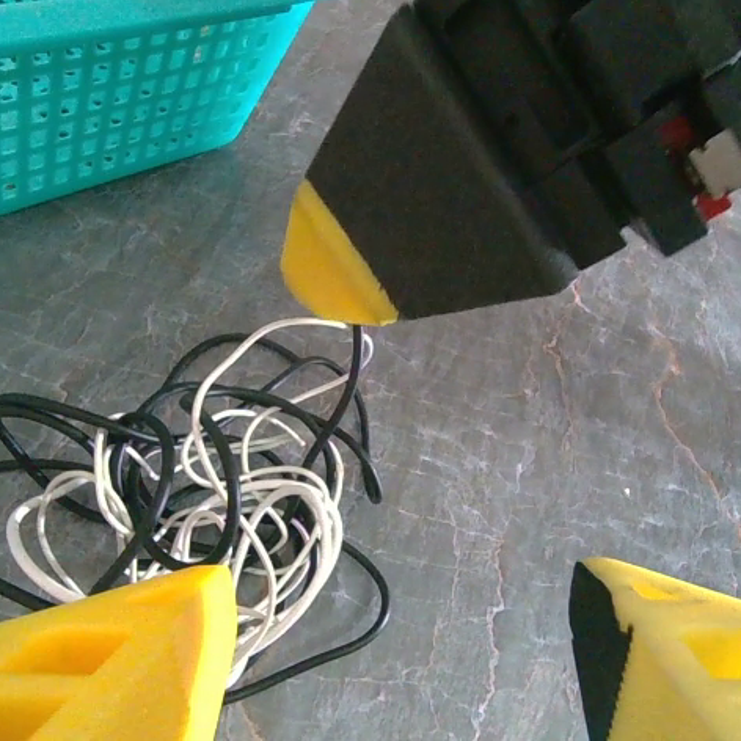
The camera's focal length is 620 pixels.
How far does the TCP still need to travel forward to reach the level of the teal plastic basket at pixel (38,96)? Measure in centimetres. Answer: About 15.1 cm.
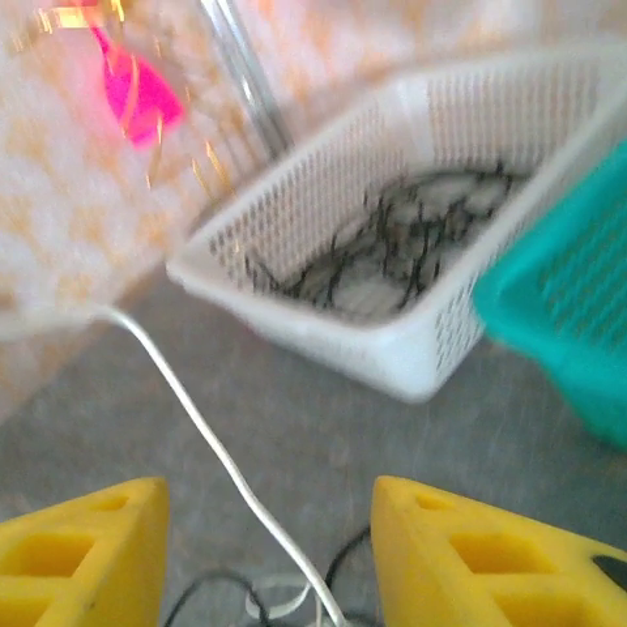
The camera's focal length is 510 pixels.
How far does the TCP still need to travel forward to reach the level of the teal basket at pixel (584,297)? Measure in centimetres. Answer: About 18.3 cm.
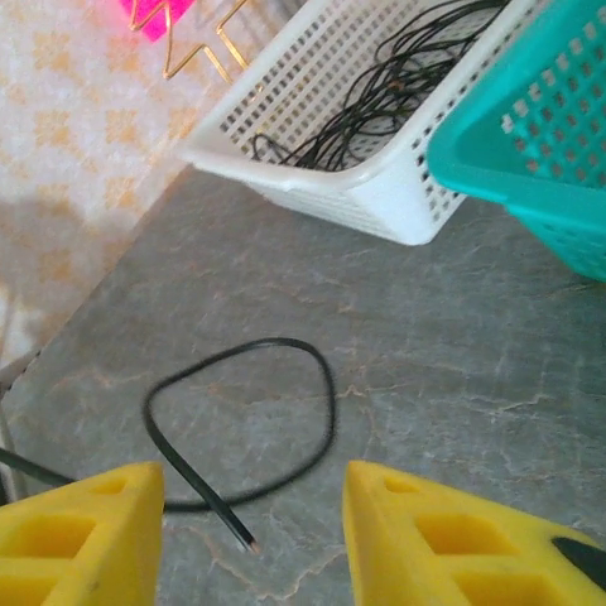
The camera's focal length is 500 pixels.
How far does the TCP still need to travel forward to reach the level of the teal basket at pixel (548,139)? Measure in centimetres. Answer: About 19.2 cm.
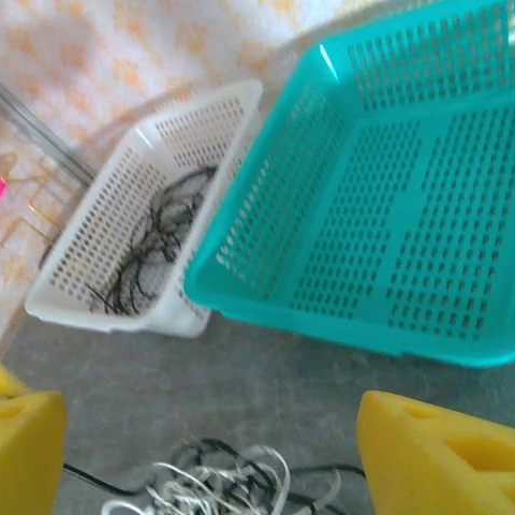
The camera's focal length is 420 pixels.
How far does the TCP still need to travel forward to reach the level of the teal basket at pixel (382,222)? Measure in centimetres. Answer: About 32.0 cm.
